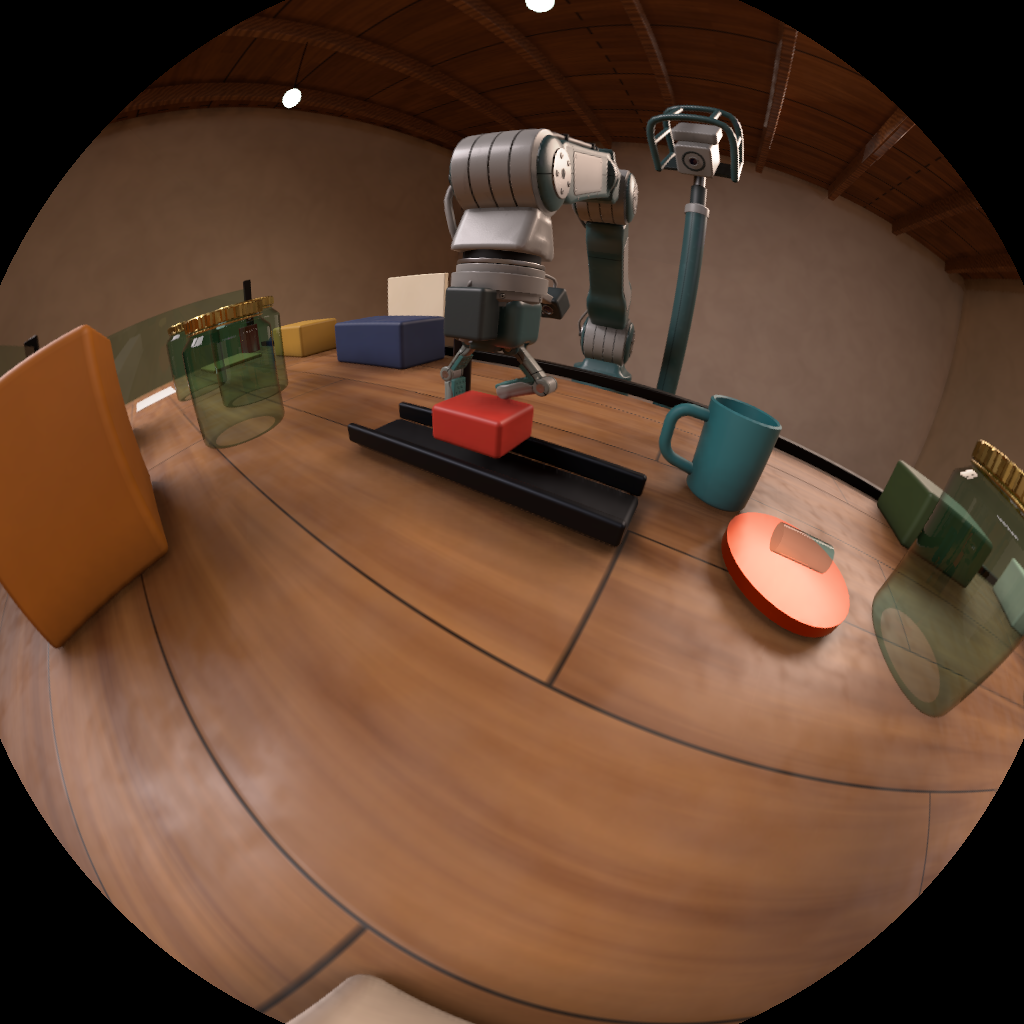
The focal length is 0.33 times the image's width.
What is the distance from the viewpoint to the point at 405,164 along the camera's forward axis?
219.6 cm

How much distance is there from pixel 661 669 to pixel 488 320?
22.2 cm

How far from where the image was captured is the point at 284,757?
90 mm

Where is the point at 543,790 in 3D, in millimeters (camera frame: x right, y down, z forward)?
(12, 105, 96)

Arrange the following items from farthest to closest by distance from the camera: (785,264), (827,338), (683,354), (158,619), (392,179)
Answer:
(392,179) > (827,338) > (785,264) > (683,354) > (158,619)

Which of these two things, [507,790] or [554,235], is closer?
[507,790]

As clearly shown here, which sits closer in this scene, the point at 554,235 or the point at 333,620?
the point at 333,620

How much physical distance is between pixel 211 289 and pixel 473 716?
3.289 metres

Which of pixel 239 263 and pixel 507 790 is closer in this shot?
pixel 507 790

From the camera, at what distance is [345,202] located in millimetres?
2013

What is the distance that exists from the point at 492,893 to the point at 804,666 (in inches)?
7.79

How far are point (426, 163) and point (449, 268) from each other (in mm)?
1563

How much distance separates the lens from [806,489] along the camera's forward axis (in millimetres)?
315

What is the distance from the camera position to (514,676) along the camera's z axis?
0.137 m

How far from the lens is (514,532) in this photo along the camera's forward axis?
8.51 inches

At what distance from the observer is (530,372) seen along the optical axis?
22.4 centimetres

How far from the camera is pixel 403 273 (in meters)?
3.110

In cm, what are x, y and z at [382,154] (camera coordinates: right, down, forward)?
(-136.7, -377.2, 191.1)

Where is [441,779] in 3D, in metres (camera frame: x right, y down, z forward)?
(-0.027, 0.101, 0.097)

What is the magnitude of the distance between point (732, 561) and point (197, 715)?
1.038 ft

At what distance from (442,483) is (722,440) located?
0.736ft

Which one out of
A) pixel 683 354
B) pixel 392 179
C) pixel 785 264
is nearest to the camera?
pixel 683 354

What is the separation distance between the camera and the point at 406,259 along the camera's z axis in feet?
9.951
